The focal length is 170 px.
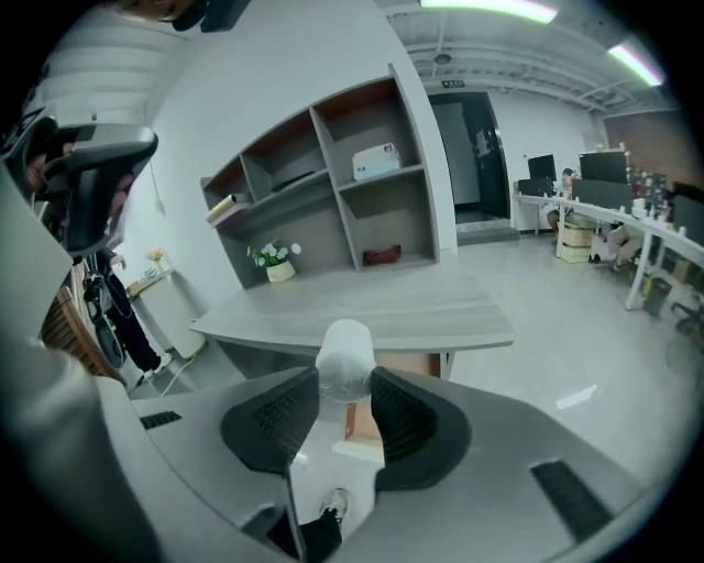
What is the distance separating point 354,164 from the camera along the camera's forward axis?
16.34 inches

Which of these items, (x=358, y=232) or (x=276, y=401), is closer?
(x=276, y=401)

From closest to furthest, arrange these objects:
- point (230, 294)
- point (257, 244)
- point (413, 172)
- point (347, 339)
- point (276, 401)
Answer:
point (276, 401) → point (347, 339) → point (413, 172) → point (257, 244) → point (230, 294)

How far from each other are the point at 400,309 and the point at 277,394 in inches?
10.55

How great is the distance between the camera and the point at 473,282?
1.009ft

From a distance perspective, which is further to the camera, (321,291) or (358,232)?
(358,232)

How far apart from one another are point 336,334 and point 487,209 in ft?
12.745

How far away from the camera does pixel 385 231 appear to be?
0.565 meters

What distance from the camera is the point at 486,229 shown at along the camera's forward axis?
2331 millimetres

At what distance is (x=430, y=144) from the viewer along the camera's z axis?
390mm

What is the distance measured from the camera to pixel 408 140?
1.315 ft

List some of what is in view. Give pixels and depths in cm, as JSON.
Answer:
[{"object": "white box", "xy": [375, 161], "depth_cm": 39.4}, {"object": "grey desk", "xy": [373, 313], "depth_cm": 31.4}, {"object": "flower pot", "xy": [279, 268], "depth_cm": 68.2}]

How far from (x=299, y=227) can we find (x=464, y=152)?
12.134 feet

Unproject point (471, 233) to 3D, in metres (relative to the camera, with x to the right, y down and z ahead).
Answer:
(2.093, -0.903, 2.434)

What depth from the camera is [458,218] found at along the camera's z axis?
9.014 feet

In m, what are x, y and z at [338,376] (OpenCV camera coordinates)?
(-0.008, 0.060, 0.102)

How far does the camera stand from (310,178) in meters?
0.433

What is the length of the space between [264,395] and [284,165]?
0.735 metres
